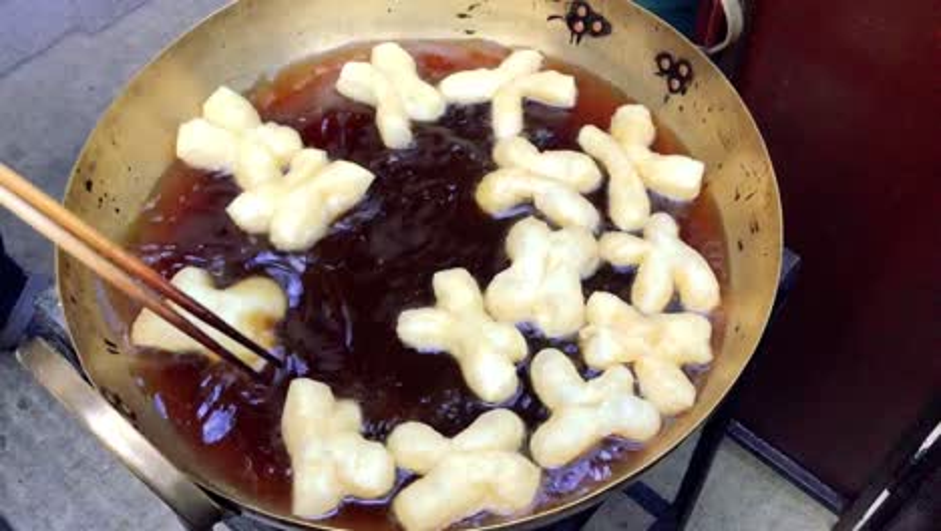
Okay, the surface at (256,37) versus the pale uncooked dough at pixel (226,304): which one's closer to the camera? The pale uncooked dough at pixel (226,304)
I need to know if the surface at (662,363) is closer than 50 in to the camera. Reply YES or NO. YES
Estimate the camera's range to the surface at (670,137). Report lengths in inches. Approximately 38.2 in
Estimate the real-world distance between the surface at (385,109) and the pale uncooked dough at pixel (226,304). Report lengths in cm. Approximately 18.2 cm
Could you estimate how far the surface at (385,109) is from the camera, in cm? Approximately 96.2 cm
